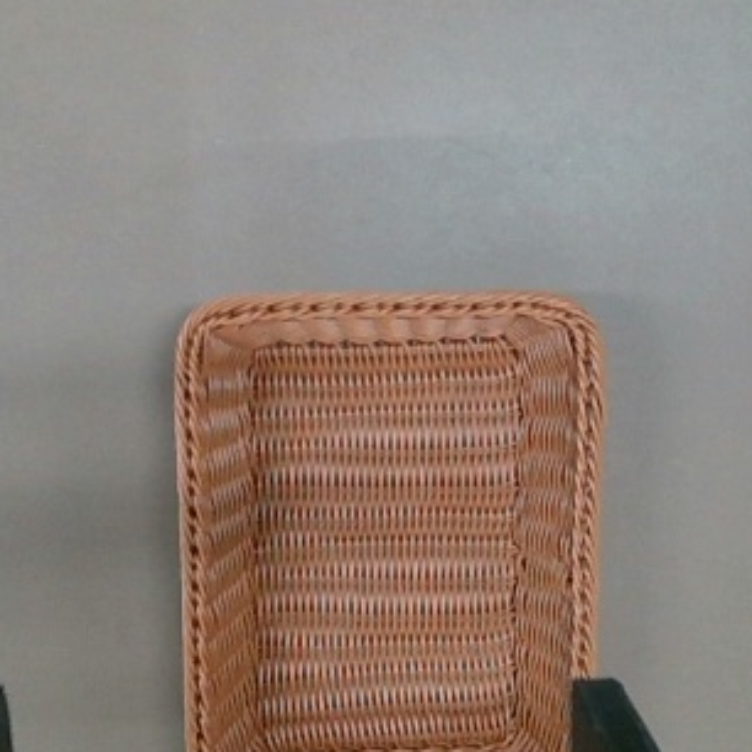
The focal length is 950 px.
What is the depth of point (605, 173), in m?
0.584
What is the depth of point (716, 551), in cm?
61.1
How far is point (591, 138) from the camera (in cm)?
58.2
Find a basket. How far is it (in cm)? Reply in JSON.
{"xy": [389, 453], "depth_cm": 60.0}
